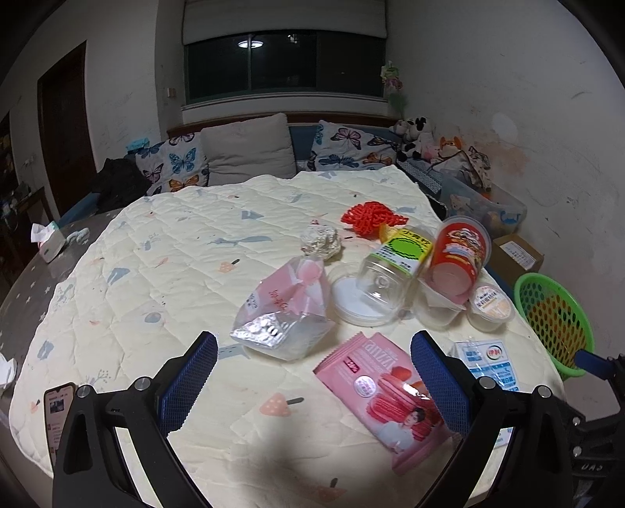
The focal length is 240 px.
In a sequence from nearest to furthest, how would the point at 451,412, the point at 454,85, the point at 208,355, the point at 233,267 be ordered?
1. the point at 451,412
2. the point at 208,355
3. the point at 233,267
4. the point at 454,85

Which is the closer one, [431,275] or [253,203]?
[431,275]

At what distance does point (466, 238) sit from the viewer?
0.245 meters

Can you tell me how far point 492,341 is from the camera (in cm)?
17.5

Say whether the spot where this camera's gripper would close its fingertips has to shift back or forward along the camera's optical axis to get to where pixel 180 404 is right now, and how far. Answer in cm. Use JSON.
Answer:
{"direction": "back", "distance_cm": 6.4}

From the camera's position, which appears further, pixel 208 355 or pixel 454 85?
pixel 454 85

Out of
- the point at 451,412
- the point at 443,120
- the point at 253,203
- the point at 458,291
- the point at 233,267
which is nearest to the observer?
the point at 451,412

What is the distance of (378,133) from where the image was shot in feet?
5.147

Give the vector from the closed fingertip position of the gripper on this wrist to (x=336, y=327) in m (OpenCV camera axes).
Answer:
(0.027, 0.031, 0.121)

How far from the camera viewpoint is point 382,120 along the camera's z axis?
171.9 centimetres

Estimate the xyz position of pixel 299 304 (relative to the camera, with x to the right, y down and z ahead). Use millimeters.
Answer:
(-10, 33, 203)

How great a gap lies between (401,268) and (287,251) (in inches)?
7.16

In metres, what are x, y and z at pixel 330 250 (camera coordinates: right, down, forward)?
(0.026, -0.020, 0.322)

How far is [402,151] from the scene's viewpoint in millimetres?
1504

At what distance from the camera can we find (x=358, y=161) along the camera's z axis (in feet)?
4.825

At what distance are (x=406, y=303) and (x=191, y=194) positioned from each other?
55.9 cm

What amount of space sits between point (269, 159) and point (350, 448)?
1.557m

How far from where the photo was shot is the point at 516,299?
0.314 metres

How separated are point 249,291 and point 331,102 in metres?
2.319

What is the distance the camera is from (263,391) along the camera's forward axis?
192mm

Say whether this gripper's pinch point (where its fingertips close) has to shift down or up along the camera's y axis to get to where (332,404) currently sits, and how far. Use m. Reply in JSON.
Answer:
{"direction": "down", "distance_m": 0.085}

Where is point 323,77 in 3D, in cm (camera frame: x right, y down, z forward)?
(11.7, -188.6, 186.6)

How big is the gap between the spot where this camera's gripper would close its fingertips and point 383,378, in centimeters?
8.8

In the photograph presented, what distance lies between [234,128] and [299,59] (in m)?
1.252

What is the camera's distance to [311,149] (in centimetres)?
153.9

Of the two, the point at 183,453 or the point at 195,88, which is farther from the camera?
the point at 195,88

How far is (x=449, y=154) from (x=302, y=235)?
4.483 ft
